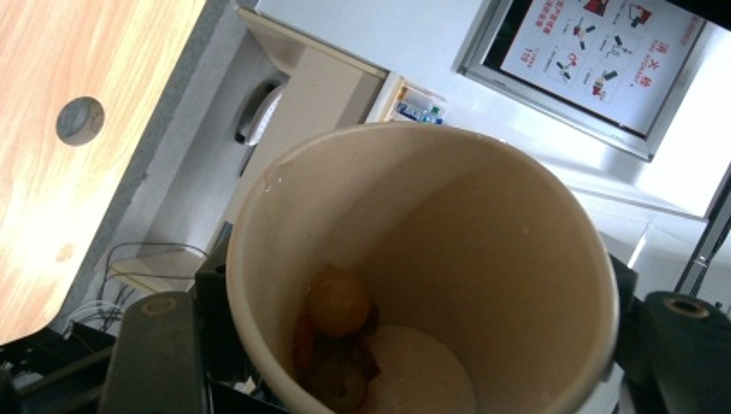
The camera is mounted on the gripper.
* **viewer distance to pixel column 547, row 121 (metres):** 1.42
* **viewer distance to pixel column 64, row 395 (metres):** 0.06
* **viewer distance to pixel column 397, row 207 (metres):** 0.12
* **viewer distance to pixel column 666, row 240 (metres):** 1.81
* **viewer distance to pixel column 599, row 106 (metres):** 1.40
